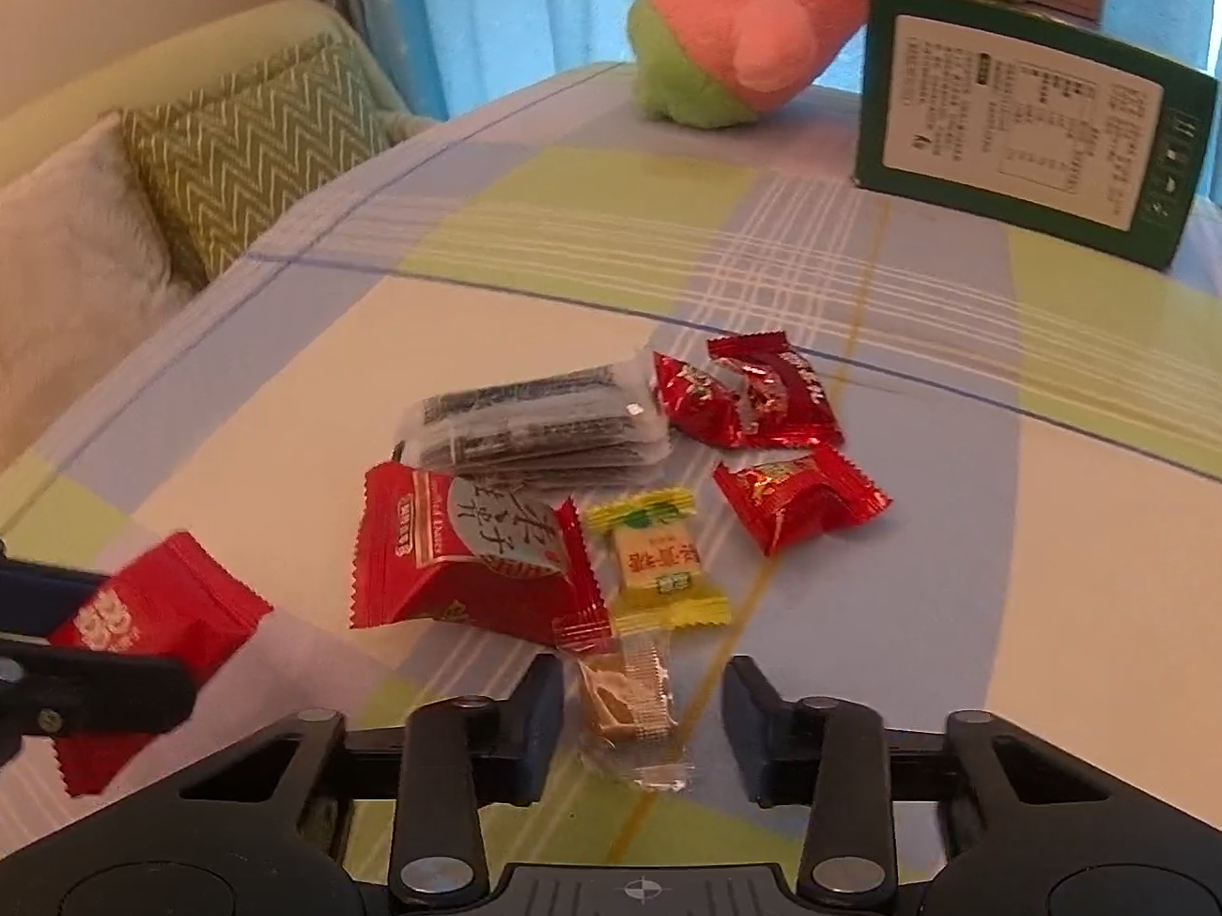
Input: Turn the image upside down: which of the red packet at 447,548 or the pink plush would now appear lower?
Output: The pink plush.
Input: Which direction, as seen by the camera, would carry the pink plush toward the red packet at 447,548 rather than away from it: left or right?
Output: Left.
Input: If columns are counted from the image's left edge, is the red packet at 447,548's column number minus the pink plush's positive or negative?
Output: Negative.
Input: In standard image coordinates, where y grows downward, which of the pink plush or the red packet at 447,548 has the smaller y value?
Output: The pink plush.
